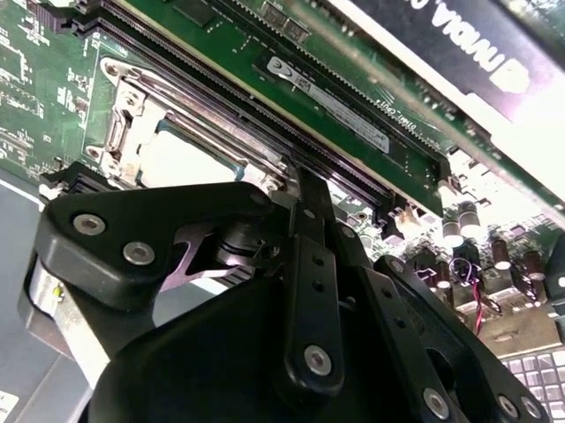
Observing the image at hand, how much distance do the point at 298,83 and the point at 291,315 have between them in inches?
2.82

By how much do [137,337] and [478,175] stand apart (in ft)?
0.438

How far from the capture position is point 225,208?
102mm

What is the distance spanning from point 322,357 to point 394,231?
0.092m

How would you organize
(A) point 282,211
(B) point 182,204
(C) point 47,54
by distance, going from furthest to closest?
(C) point 47,54, (A) point 282,211, (B) point 182,204

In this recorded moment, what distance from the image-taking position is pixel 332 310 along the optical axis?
7.9 centimetres

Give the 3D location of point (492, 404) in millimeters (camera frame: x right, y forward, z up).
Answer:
(47, 77, -44)

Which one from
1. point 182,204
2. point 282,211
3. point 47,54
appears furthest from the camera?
point 47,54

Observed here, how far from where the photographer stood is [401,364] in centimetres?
7.1

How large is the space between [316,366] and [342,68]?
3.84 inches

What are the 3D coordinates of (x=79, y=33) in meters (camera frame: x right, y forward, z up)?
(-0.069, 0.119, 0.060)

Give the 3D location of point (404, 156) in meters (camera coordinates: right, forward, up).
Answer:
(0.044, 0.123, 0.018)

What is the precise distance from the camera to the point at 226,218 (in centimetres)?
10.1

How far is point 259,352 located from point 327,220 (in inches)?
2.53

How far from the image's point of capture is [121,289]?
6.9 centimetres

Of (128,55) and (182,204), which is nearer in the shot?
(182,204)

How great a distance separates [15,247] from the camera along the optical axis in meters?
0.200

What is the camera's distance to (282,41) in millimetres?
117

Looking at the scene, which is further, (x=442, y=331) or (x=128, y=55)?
(x=128, y=55)

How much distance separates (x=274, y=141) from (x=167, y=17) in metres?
0.064

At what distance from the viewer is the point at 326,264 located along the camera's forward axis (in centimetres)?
9.4

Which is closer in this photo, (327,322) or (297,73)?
(327,322)

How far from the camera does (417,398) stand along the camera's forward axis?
0.064 metres
